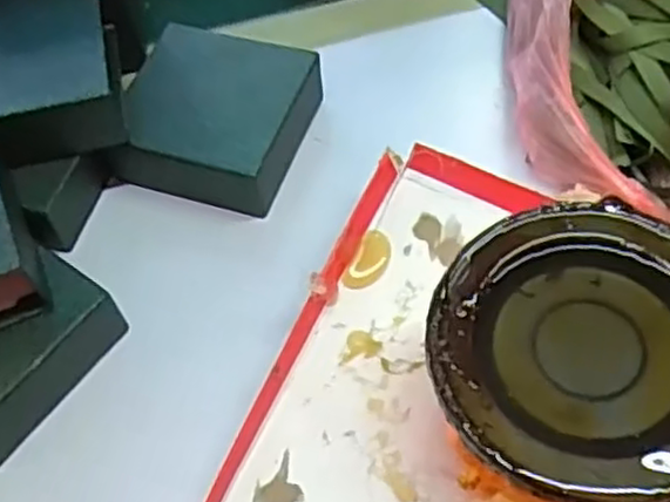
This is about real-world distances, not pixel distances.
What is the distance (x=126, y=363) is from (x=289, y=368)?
0.287ft

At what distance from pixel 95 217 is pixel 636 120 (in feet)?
0.942

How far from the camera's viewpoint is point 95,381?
1.240ft

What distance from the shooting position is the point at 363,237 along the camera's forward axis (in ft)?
1.268

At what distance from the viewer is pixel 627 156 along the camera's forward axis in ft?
1.338

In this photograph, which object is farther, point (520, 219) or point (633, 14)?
point (633, 14)

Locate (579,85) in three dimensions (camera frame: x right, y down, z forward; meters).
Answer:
(0.126, -0.085, 0.419)

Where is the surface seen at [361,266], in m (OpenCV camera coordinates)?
(0.013, 0.008, 0.382)

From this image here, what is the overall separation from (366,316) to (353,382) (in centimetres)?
3.4

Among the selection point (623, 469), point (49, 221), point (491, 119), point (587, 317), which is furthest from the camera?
point (491, 119)

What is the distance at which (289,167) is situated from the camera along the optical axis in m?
0.445

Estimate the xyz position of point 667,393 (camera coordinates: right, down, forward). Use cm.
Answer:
(11.7, 5.0, 28.0)

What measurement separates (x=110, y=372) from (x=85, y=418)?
0.083ft

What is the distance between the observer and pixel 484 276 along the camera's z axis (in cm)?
30.2

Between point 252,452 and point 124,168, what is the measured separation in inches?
6.93

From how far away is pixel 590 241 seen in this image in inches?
12.15

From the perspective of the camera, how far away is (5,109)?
377 mm

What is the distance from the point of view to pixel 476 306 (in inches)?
11.73

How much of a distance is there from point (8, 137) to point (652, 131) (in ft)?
1.031

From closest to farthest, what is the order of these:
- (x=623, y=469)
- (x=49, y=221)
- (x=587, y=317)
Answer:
1. (x=623, y=469)
2. (x=587, y=317)
3. (x=49, y=221)

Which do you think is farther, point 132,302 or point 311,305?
point 132,302

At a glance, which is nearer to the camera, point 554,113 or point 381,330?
point 381,330

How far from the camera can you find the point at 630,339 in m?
0.293
